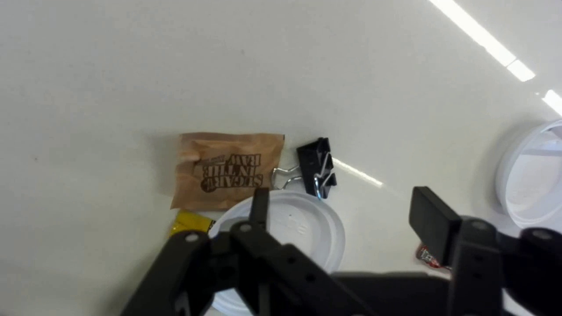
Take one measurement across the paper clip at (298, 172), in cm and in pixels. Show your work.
True size ≈ 3.9 cm
Endpoints: (270, 178), (333, 166)
Apparent size = √((333 - 270)² + (178 - 166)²) = 64 px
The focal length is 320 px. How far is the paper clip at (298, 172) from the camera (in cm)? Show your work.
Distance = focal length × true size / apparent size = 320 × 3.9 / 64 = 19.5 cm
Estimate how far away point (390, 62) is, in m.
0.197
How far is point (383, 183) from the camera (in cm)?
22.2
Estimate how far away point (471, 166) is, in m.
0.240
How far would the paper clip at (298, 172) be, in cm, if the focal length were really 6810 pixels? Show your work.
Distance = focal length × true size / apparent size = 6810 × 3.9 / 64 = 415.0 cm
